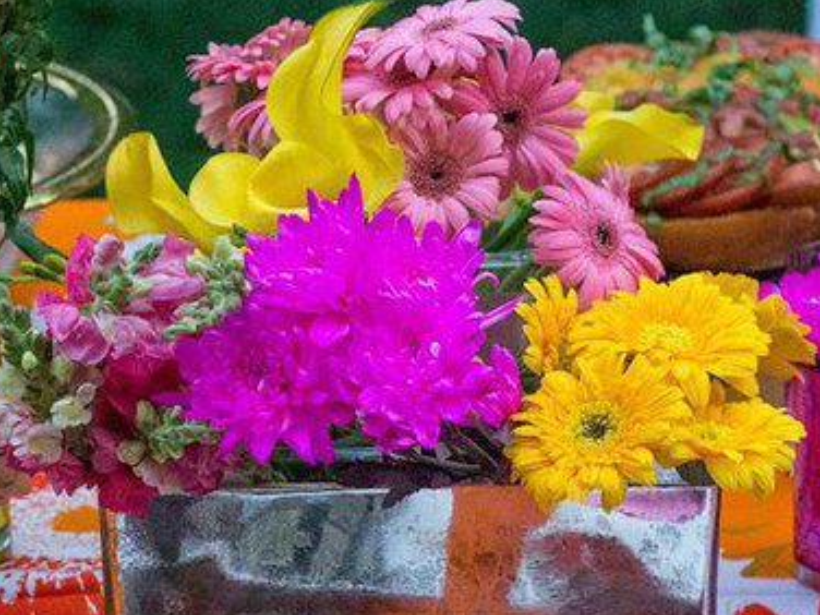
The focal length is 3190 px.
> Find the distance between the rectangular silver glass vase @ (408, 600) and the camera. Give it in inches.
around 54.9in
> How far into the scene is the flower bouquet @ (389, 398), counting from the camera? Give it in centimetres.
around 127.1cm
